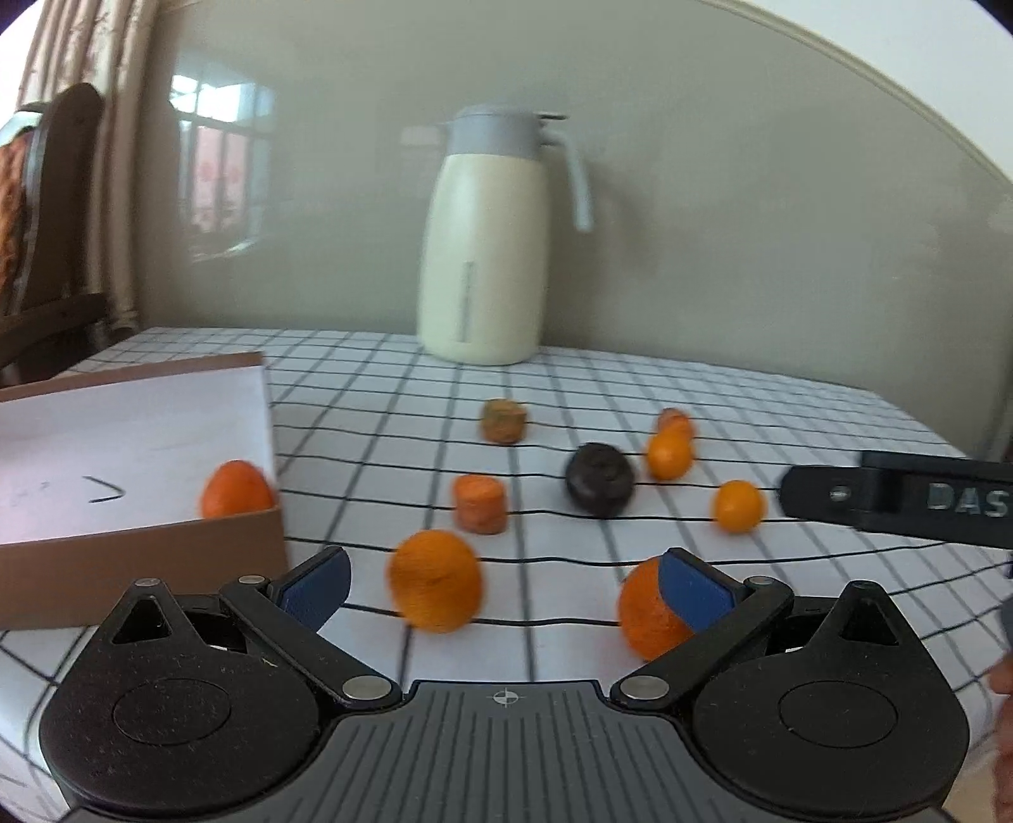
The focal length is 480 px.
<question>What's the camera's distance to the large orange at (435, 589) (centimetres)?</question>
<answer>The camera is 15.7 centimetres from the large orange at (435, 589).</answer>
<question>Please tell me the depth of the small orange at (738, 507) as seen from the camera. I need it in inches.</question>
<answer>Around 9.5 inches.</answer>
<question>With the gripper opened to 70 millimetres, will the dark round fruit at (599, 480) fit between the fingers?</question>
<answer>Yes.</answer>
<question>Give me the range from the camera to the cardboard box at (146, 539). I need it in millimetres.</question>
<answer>Its depth is about 133 millimetres.</answer>
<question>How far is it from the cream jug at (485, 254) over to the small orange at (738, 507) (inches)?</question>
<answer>Straight line: 12.7 inches.</answer>
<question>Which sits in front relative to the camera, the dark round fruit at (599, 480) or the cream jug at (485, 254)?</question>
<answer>Should be the dark round fruit.</answer>
